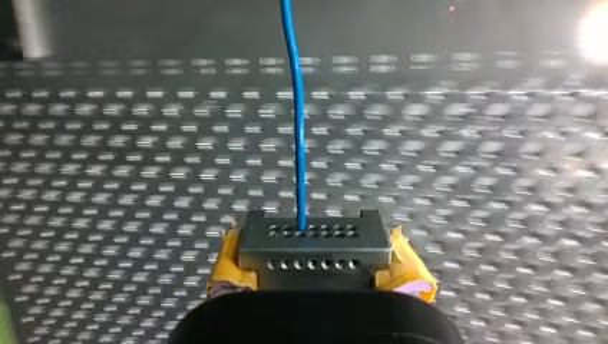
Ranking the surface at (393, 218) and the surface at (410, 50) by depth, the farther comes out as the surface at (393, 218).
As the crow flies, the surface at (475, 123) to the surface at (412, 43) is 2.1 inches.
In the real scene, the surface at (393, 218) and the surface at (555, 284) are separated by 3.9 inches, point to point.
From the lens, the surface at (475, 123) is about 8.8 inches away.
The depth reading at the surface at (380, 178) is 9.7 inches.
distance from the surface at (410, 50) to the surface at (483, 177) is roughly 3.1 inches
